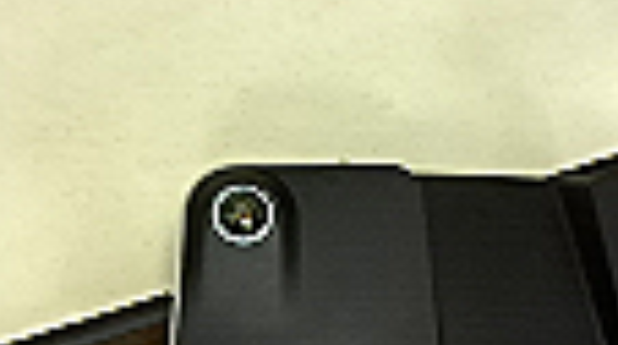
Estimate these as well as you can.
The surface at column 369, row 276 sits 439mm from the camera.
From where the picture was taken, the surface at column 494, row 216 is about 517mm away.
The surface at column 407, row 52 has a depth from the camera of 857mm.
The surface at column 161, row 30 has a depth from the camera of 837mm.
Looking through the camera, the surface at column 254, row 46 is about 835mm away.
The surface at column 369, row 276 lies at a distance from the surface at column 161, row 30 of about 584mm.
Between the surface at column 396, row 232 and the surface at column 133, row 112, the one more in the foreground is the surface at column 396, row 232.
